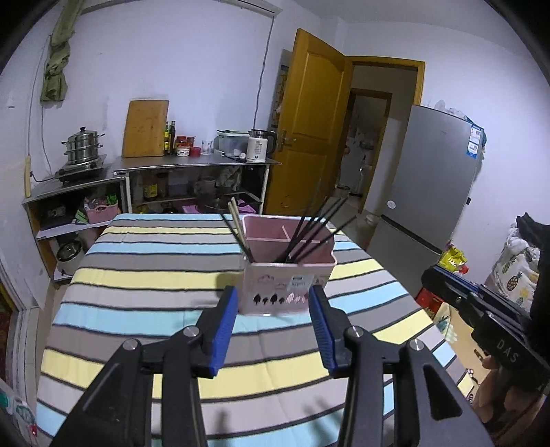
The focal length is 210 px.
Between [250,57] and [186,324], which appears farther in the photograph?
[250,57]

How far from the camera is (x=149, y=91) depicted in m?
1.079

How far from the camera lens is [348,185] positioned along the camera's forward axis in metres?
3.820

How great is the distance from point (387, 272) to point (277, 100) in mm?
1874

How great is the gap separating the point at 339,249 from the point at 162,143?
4.646 feet

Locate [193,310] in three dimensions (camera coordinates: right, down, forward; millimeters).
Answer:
(-128, 122, 316)

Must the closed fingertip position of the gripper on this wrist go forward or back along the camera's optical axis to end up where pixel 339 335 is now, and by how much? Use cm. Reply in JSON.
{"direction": "back", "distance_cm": 5.6}

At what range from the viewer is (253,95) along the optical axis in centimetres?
157.1

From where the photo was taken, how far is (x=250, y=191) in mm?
1815

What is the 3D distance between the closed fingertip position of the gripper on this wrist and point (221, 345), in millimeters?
57

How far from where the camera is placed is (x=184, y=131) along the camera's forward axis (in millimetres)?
1411

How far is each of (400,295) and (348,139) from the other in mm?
3731

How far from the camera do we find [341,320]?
84 millimetres

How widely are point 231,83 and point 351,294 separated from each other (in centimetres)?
178.5

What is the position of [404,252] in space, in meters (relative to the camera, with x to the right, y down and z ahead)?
(0.824, 0.097, 1.127)

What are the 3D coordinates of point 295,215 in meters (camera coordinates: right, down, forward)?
(0.242, -0.215, 2.143)

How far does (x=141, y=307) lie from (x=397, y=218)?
1.327 m

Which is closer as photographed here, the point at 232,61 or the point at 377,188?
the point at 232,61

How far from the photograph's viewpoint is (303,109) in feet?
5.075

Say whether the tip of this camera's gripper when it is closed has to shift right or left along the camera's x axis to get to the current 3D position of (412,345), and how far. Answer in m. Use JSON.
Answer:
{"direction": "right", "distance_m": 0.055}

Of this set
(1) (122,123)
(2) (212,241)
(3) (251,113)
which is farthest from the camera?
(3) (251,113)

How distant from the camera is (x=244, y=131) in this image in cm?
171.5

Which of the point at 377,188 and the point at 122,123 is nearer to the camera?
the point at 122,123

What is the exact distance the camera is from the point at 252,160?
1431 millimetres

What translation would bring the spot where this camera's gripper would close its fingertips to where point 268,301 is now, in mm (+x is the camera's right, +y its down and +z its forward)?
(-5, 70, 202)

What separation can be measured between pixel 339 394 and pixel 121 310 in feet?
1.189

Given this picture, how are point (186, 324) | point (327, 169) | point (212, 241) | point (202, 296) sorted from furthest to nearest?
1. point (327, 169)
2. point (212, 241)
3. point (202, 296)
4. point (186, 324)
